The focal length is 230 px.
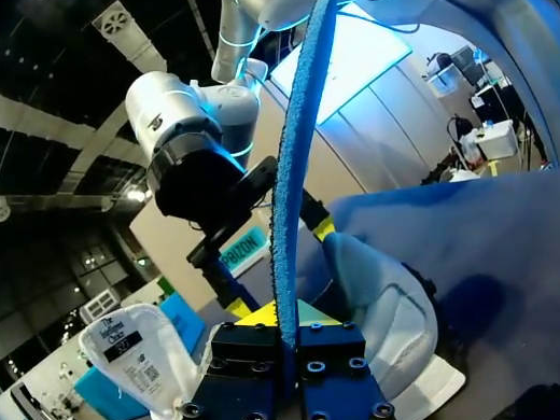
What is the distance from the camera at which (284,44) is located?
4812 mm

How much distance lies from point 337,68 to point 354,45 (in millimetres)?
253

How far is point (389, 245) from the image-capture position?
31.1cm

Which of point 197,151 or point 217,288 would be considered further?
point 217,288

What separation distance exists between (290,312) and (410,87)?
2773 mm

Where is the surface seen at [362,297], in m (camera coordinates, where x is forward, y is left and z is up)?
(0.096, -0.038, -0.041)

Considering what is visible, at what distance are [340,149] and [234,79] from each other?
5.473 ft

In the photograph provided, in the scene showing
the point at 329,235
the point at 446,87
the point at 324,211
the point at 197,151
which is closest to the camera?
the point at 329,235

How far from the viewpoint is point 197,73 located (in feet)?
15.418

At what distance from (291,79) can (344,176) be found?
1014mm

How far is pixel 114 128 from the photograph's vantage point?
4.340 meters

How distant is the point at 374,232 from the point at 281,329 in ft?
1.175

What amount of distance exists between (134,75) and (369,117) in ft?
16.253

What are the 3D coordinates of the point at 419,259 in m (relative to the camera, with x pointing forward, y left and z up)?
(0.226, -0.163, -0.057)

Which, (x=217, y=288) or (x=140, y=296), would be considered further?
(x=140, y=296)

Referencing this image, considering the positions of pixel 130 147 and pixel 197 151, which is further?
pixel 130 147

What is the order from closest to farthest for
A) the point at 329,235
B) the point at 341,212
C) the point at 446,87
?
the point at 329,235, the point at 341,212, the point at 446,87

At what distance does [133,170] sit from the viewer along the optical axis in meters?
5.765

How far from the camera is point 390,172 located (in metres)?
2.050

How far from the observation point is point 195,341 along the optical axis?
1.683 ft

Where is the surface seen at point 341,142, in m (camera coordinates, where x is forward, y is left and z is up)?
(2.040, -0.582, 0.641)

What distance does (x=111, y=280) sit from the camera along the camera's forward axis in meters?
5.266

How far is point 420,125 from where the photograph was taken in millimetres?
2035
